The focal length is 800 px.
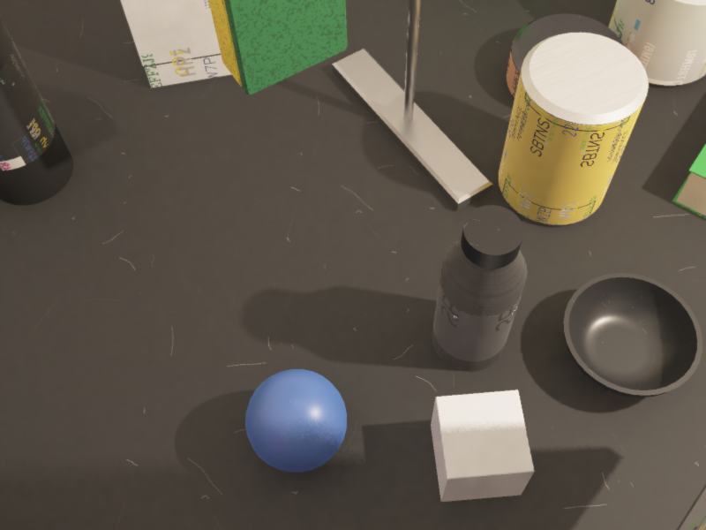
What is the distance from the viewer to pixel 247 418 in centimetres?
43.6

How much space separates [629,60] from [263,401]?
0.291 meters

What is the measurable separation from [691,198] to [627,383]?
0.148m

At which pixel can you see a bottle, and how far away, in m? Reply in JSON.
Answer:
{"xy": [479, 290], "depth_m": 0.412}

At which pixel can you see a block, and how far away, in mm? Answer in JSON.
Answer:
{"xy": [480, 445], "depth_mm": 420}

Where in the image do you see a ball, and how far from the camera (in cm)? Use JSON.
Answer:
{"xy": [296, 420], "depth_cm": 41.9}

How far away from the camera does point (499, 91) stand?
2.000ft

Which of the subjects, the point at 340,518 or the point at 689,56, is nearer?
the point at 340,518

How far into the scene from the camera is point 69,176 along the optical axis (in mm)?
573

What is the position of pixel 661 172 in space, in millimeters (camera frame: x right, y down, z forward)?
(219, -66, 566)

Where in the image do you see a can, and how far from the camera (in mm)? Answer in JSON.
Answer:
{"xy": [569, 125], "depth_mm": 457}

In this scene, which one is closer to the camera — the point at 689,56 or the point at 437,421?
the point at 437,421

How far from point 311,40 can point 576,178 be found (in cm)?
18.9

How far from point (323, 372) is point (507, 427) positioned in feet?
0.404

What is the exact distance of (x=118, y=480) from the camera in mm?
460

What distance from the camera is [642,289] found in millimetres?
493

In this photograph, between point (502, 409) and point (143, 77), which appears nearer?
point (502, 409)

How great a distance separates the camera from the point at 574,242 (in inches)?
21.16

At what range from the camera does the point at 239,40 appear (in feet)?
1.293

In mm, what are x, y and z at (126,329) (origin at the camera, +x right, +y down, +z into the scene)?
(-145, 41, 511)

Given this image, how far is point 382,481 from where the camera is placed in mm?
456
